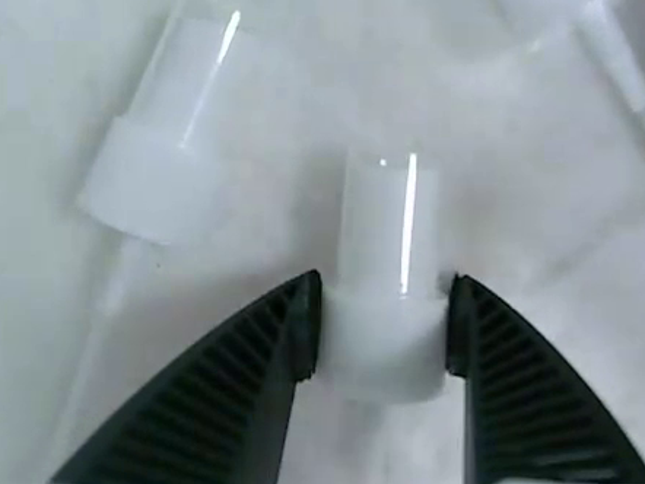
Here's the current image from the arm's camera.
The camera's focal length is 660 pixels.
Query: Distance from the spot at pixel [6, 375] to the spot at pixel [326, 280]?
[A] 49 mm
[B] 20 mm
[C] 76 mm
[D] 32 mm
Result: C
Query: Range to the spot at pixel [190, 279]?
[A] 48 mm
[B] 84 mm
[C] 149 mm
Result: C
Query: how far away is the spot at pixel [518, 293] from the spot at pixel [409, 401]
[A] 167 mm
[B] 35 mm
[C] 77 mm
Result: B
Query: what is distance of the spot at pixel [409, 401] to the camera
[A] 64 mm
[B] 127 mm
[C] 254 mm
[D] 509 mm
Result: B
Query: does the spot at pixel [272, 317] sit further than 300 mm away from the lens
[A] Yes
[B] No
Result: B
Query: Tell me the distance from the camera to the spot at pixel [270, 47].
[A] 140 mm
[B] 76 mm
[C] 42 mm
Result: A
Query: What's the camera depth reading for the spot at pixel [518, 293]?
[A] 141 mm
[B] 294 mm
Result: A
